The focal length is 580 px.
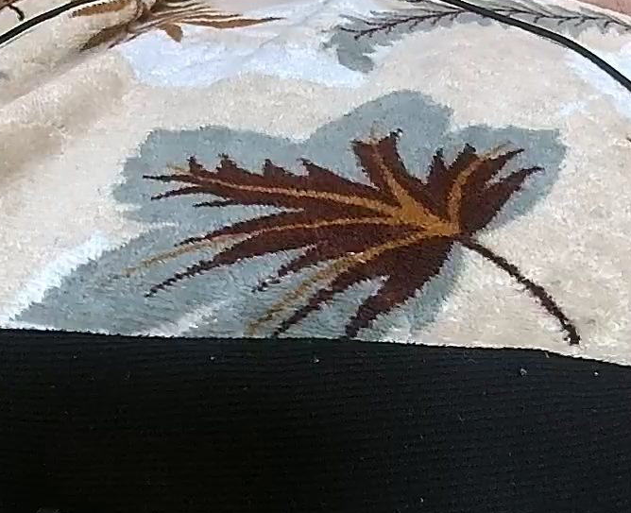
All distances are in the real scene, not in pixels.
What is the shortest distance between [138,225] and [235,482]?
0.088m

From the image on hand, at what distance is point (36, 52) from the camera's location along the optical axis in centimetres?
21.9

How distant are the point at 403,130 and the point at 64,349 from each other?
0.130 m

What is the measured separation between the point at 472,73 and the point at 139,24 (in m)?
0.162

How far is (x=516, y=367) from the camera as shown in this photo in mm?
111

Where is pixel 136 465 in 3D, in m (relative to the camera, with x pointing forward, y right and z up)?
(0.099, -0.034, -0.038)

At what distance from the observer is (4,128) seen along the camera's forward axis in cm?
18.6

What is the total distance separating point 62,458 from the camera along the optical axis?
0.325ft

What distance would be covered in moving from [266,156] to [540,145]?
0.092 m

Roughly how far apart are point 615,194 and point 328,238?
98 mm

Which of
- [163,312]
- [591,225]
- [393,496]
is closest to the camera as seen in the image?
[393,496]

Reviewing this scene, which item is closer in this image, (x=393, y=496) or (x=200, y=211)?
(x=393, y=496)

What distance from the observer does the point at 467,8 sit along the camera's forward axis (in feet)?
0.930

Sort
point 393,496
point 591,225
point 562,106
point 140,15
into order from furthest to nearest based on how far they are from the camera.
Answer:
point 140,15 > point 562,106 > point 591,225 > point 393,496

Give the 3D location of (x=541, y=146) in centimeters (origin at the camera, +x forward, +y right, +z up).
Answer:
(18.8, 7.7, 4.0)

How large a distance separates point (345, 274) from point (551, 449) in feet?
0.217

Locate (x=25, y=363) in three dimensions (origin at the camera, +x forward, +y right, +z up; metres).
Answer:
(0.107, -0.059, -0.020)

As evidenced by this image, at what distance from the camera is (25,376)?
4.15 inches

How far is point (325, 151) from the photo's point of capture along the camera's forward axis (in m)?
0.183

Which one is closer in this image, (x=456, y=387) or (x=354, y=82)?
(x=456, y=387)

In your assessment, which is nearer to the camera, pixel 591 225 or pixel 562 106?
pixel 591 225

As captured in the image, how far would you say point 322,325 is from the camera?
134mm

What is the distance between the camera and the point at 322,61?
0.232 meters
